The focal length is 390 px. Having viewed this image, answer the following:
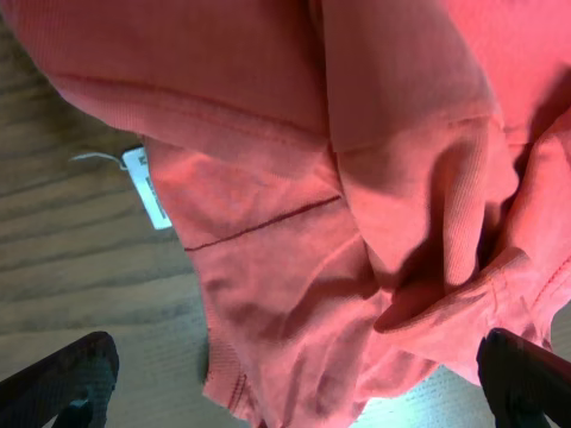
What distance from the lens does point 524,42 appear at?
135 mm

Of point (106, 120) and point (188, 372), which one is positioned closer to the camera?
point (106, 120)

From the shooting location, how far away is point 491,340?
0.09 meters

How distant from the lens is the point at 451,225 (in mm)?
126

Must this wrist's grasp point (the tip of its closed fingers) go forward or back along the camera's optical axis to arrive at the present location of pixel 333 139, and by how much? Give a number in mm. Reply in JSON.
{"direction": "forward", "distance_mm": 19}

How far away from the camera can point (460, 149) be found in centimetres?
11.1

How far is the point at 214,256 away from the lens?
14.6 cm

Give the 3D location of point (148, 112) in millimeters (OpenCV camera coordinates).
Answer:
(-41, -30, 115)

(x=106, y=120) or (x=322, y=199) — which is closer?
(x=106, y=120)

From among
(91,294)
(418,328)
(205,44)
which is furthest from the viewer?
(91,294)

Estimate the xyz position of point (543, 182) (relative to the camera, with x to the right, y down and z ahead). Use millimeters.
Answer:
(98, -12, 143)

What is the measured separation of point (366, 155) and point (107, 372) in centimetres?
8.9

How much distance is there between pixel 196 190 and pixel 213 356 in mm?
80

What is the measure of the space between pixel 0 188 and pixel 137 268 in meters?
0.06

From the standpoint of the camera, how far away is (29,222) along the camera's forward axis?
15.0 cm

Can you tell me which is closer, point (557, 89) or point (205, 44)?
point (205, 44)

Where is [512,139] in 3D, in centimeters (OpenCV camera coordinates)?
(8.8, -2.9, 14.6)

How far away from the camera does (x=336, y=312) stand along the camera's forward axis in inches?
6.04

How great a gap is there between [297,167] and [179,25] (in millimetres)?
53

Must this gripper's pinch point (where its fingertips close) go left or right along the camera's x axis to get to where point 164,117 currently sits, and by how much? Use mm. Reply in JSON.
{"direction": "left", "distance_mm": 39}

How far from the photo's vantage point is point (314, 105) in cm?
11.6

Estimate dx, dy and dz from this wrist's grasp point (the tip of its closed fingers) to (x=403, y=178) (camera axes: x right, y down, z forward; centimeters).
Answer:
(3.5, -4.5, 2.5)

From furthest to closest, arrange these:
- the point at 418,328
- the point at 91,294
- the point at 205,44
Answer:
the point at 91,294 > the point at 418,328 > the point at 205,44

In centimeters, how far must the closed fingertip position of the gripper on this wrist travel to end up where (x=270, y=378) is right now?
6.4

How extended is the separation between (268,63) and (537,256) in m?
0.13

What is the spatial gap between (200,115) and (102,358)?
2.76 inches

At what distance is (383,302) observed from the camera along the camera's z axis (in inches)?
6.19
